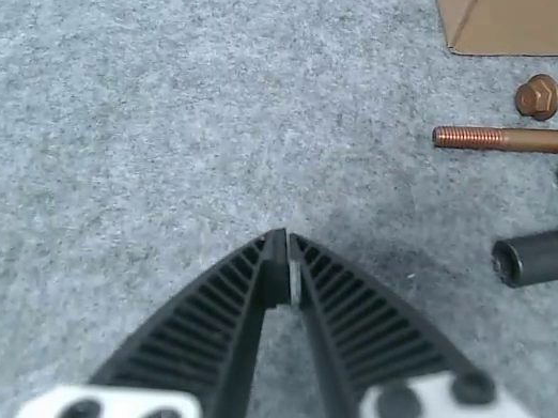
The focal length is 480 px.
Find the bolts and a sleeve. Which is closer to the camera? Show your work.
Bolts: pixel (522, 136), depth ~ 20.8 cm
Sleeve: pixel (543, 256), depth ~ 17.7 cm
Depths: 17.7 < 20.8
Answer: sleeve
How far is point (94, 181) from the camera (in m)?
0.192
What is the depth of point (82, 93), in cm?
21.0
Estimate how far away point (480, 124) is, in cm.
22.2
